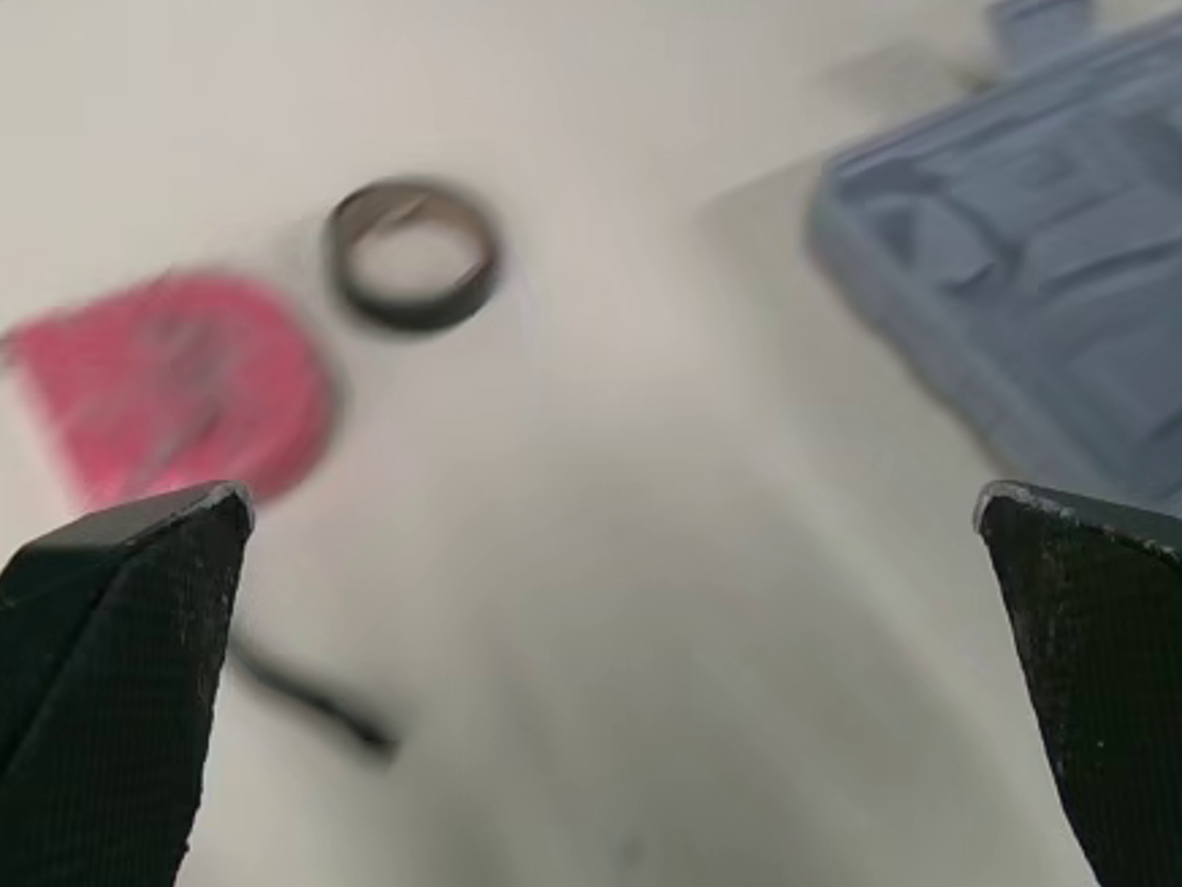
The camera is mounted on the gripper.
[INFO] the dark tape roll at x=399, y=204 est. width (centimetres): 4.2
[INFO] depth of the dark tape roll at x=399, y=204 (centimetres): 27.4
